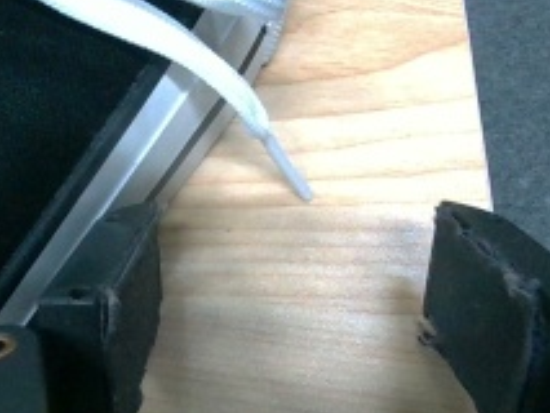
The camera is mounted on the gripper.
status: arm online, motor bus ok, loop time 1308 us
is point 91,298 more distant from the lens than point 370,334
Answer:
no
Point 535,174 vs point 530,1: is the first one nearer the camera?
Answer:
yes
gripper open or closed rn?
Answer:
It's open.
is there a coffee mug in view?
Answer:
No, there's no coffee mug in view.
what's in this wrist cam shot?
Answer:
A white lace with a plastic tip hangs over a light wood surface beside a metal-edged black object, with two dark gripper fingers in the foreground.
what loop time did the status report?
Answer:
The reported loop time is 1308 us.
